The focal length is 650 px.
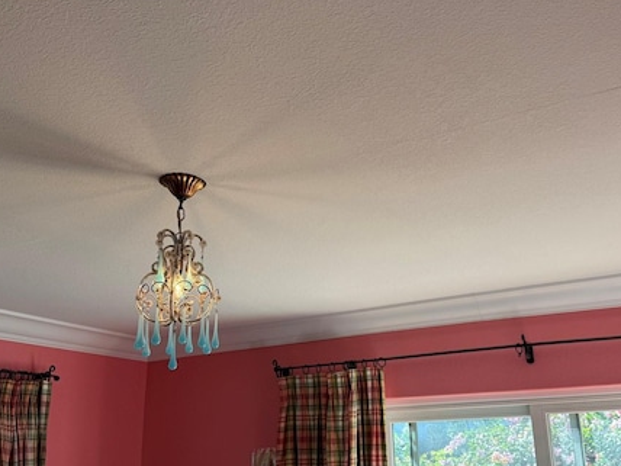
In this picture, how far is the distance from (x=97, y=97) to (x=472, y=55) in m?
0.80

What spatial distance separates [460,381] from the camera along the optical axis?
338 centimetres

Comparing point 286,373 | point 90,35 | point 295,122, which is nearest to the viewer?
point 90,35

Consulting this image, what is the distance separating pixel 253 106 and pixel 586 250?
66.8 inches

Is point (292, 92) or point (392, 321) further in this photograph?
point (392, 321)

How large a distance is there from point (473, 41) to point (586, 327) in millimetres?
2283

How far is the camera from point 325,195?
1.99 m

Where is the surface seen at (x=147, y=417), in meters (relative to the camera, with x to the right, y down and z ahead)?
(-1.11, 1.26, 4.46)

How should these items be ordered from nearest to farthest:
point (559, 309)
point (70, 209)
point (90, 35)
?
point (90, 35) < point (70, 209) < point (559, 309)

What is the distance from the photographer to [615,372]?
3.00 meters

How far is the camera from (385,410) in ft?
11.5

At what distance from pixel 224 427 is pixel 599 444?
223 cm

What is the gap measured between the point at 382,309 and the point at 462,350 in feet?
1.60

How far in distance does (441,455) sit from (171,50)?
2823mm

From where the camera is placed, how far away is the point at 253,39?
1.26m

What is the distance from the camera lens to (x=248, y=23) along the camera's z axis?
1.22 meters

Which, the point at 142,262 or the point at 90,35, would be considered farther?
the point at 142,262

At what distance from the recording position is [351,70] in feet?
4.45

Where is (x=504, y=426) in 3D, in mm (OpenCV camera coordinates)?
(1014, 1010, 3312)

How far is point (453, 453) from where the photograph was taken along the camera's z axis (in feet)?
11.2

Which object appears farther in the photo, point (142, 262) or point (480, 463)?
point (480, 463)

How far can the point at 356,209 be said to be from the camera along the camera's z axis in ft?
6.95

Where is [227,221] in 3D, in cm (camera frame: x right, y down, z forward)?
(-28, -4, 222)
